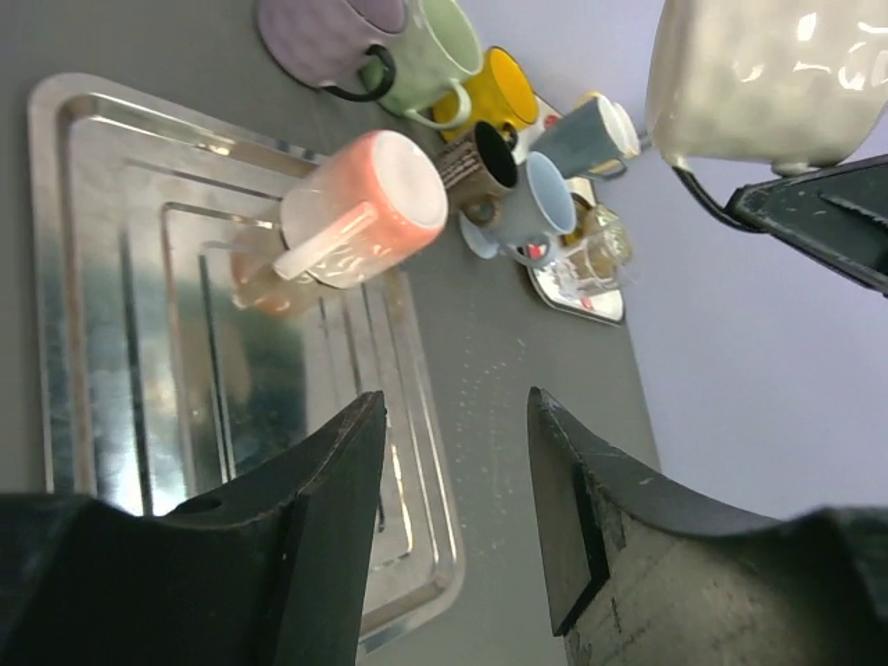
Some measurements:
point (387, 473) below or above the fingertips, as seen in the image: below
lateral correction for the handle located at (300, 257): left
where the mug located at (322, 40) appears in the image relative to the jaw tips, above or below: above
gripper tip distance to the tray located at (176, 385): 0.210 m
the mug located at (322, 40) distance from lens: 0.404 m
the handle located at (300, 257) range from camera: 0.335 m
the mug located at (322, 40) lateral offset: 0.101 m to the left
